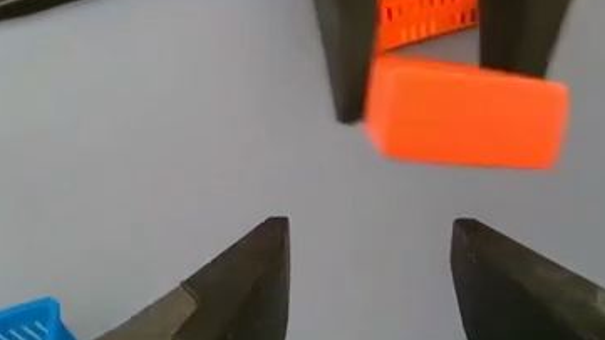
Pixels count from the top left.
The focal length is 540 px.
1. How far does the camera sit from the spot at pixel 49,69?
Its depth is about 486 mm.
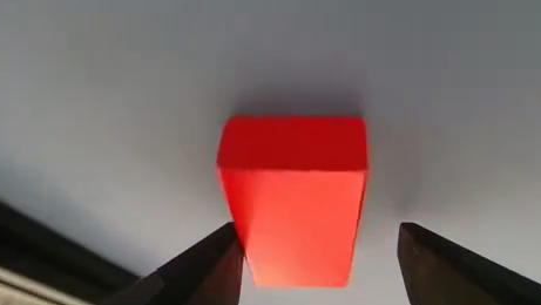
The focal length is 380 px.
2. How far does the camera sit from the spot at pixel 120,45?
Its depth is about 69 mm.
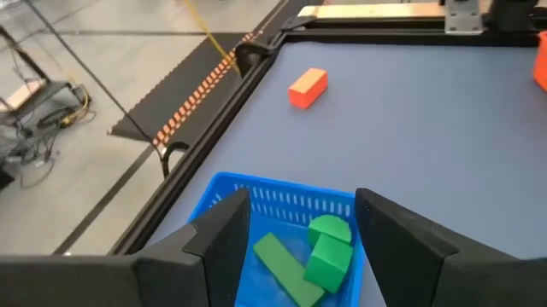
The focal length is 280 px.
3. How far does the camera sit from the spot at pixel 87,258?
Its depth is about 37 mm.
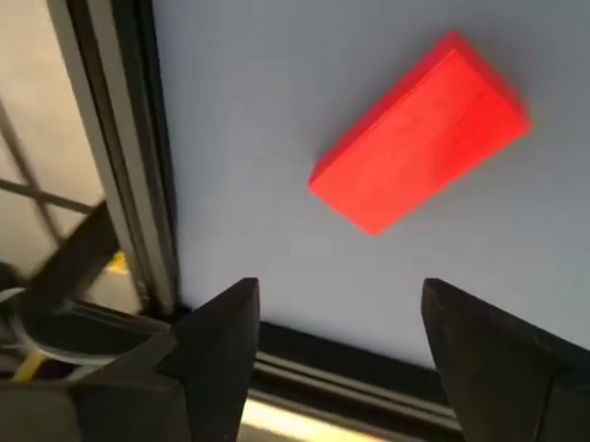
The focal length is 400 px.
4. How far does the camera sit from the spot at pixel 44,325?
Its depth is about 186 mm.
